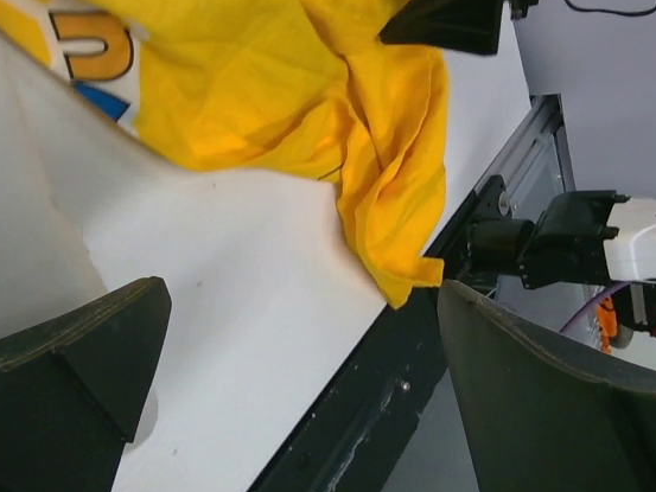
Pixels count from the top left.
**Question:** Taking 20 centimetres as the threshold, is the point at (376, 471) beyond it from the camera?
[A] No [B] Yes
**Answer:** B

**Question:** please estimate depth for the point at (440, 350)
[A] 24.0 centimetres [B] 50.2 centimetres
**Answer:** B

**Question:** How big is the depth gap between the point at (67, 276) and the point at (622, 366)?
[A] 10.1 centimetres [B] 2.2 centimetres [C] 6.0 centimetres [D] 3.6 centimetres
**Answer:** C

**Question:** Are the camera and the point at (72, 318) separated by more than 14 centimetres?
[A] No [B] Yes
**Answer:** A

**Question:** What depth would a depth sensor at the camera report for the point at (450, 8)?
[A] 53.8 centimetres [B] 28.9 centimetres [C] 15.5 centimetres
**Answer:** B

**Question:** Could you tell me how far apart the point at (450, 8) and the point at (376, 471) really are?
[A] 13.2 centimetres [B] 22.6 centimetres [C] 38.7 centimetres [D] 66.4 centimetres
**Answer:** C

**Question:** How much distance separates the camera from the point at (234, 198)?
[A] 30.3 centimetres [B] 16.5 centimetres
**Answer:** A

